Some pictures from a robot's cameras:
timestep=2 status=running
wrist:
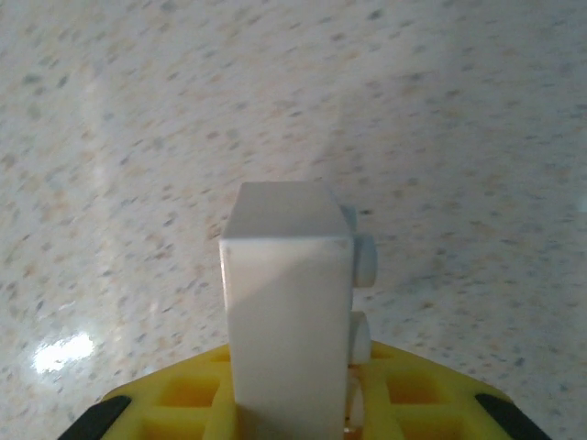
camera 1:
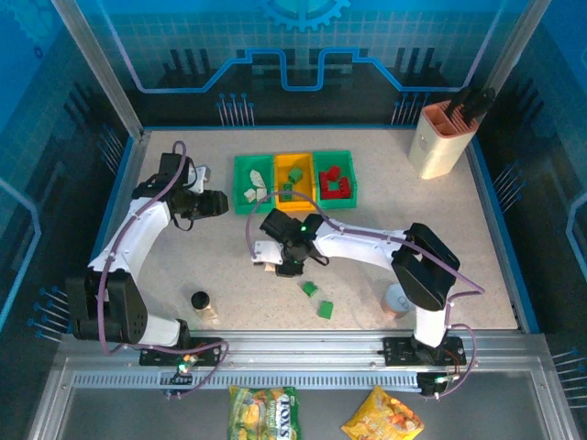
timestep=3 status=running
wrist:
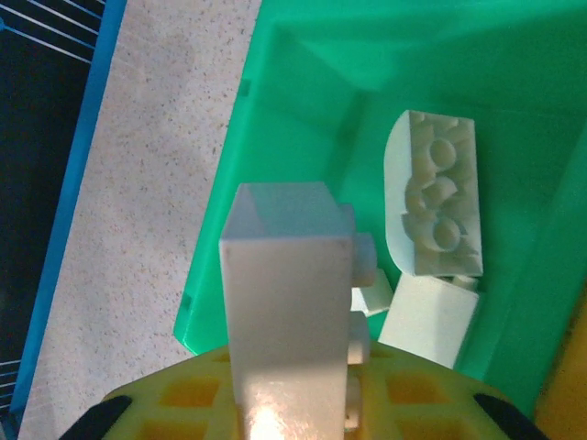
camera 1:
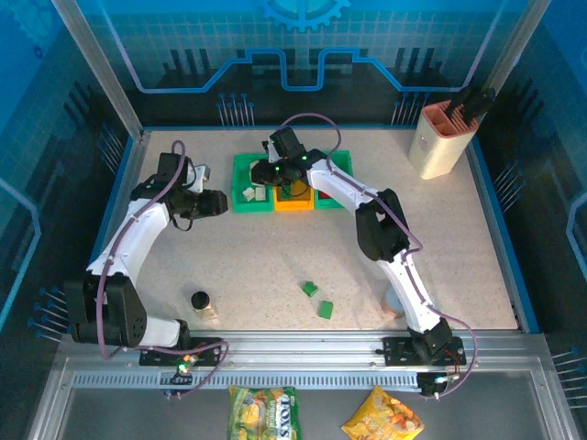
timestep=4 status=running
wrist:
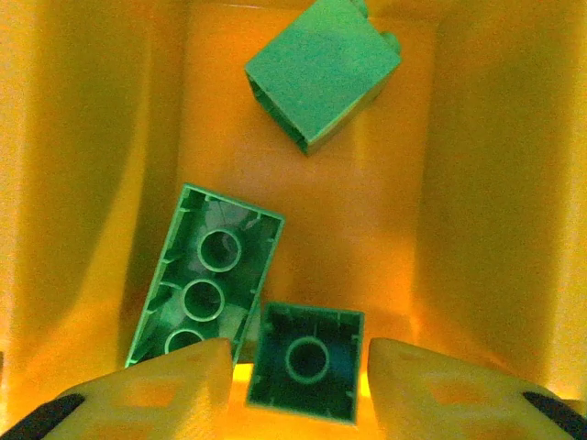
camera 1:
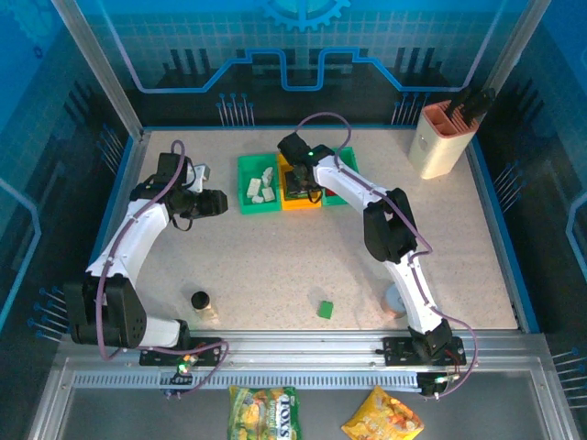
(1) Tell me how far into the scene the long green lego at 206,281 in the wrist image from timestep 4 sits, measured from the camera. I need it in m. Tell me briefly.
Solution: About 0.105 m.
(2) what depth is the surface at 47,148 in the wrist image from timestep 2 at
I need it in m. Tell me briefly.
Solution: Estimated at 0.128 m.
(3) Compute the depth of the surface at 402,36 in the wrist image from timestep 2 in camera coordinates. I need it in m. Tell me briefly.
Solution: 0.133 m.
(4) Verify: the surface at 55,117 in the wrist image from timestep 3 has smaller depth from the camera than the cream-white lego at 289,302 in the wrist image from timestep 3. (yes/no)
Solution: No.
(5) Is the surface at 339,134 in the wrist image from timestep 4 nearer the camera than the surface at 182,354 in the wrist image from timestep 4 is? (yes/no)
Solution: No.
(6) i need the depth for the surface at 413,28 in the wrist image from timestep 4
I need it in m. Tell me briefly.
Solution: About 0.134 m from the camera.
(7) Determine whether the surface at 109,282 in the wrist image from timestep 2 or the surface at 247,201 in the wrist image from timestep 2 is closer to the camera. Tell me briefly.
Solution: It looks like the surface at 247,201 in the wrist image from timestep 2 is nearer.
